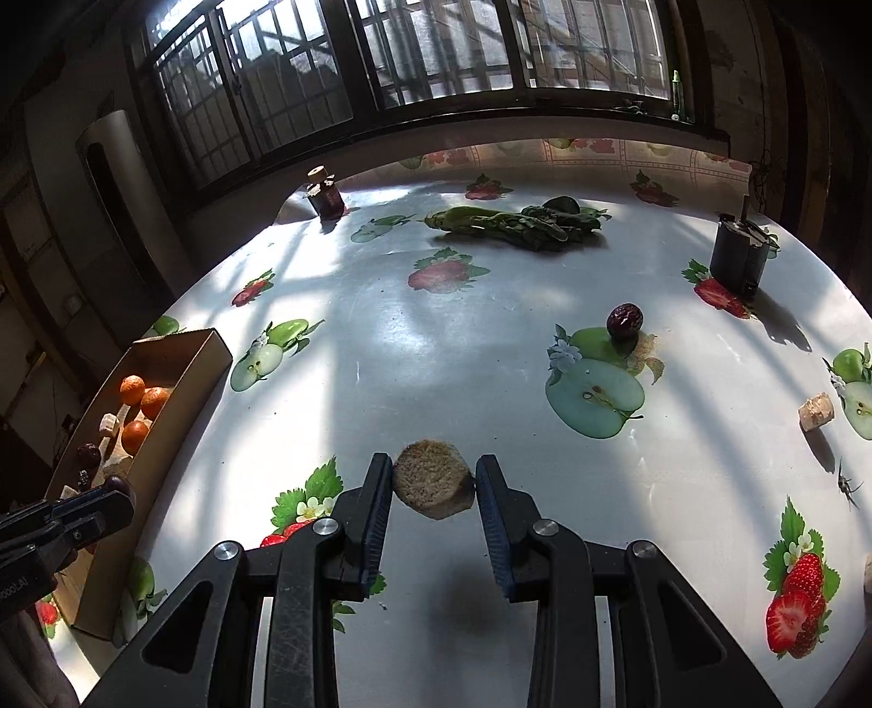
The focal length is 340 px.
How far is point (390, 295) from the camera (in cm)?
28.9
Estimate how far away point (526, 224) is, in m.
0.292
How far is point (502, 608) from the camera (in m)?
0.111
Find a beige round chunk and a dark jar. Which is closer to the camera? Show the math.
Beige round chunk: pixel (434, 482), depth ≈ 11.0 cm
Dark jar: pixel (322, 193), depth ≈ 51.6 cm
Depths: 11.0 < 51.6
Closer: beige round chunk
